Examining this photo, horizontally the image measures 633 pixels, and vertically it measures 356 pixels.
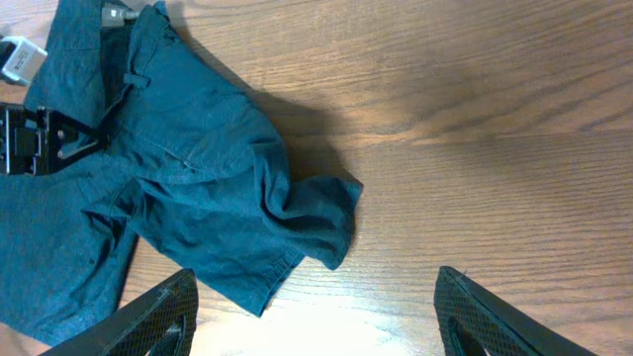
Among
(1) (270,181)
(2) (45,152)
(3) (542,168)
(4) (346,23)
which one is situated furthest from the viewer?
(4) (346,23)

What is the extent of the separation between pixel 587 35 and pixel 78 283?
61.3 centimetres

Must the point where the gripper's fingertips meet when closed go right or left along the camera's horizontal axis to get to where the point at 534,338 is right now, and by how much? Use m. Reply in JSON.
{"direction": "right", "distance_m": 0.040}

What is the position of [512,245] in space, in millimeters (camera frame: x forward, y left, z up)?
(279, -174, -61)

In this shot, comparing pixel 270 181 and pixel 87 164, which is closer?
pixel 270 181

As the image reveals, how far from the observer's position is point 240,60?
1.340 feet

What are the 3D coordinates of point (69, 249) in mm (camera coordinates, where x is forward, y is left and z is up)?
(402, 309, -93)

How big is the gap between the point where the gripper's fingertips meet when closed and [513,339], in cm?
5.2

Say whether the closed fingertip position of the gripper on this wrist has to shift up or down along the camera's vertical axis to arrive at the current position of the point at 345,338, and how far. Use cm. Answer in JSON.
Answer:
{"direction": "down", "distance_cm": 11.8}

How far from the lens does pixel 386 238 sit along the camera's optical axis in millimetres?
310

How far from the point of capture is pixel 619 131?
27.4 centimetres

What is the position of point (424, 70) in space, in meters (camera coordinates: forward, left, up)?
(0.335, -0.117, 0.111)

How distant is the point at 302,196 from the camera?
0.283 m

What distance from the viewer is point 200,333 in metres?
0.345

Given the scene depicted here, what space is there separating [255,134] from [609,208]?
0.313m

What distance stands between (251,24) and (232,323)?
36.2 centimetres

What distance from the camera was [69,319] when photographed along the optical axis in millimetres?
390

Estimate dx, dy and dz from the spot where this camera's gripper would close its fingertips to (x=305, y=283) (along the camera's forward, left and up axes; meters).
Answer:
(0.229, 0.008, -0.073)

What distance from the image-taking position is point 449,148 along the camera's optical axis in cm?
31.2

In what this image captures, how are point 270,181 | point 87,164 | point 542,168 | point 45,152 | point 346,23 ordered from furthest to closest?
point 87,164 → point 346,23 → point 45,152 → point 542,168 → point 270,181

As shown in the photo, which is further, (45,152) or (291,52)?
(291,52)

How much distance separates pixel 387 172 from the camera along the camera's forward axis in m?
0.324

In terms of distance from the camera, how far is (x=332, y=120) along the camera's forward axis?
354 millimetres

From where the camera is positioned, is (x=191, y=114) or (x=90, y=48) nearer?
(x=191, y=114)

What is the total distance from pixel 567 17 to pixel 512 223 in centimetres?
20.8

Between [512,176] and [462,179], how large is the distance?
0.140 feet

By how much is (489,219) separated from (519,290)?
0.063 metres
